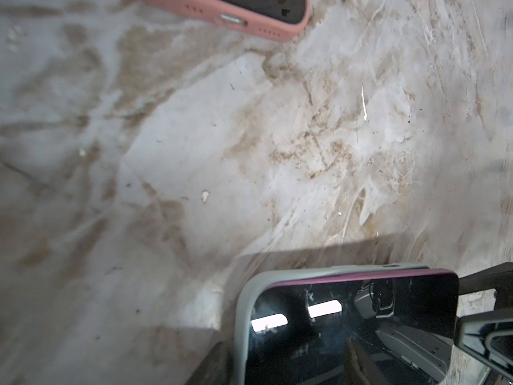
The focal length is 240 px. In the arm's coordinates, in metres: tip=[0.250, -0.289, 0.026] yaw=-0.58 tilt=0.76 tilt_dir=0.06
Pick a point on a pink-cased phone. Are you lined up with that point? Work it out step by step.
Pink-cased phone: pixel (250, 21)
Spot straight below the gripper: (280, 355)
Gap right in the picture ≈ -0.010 m
Gap up in the picture ≈ 0.121 m
Picture right, in the arm's axes = (cos(yaw), sin(yaw)) = (cos(-0.58), sin(-0.58)) = (0.836, -0.548)
Picture up, in the arm's axes = (-sin(yaw), cos(yaw)) = (0.548, 0.836)
Move = gap right * picture right + gap up * picture up = -0.010 * (0.836, -0.548) + 0.121 * (0.548, 0.836) = (0.058, 0.107) m
New position = tip + move = (0.250, -0.289) + (0.058, 0.107) = (0.308, -0.182) m
Distance to move = sqrt(0.058^2 + 0.107^2) = 0.122 m
Lined up (within 0.02 m)? 0.122 >= 0.02, so no
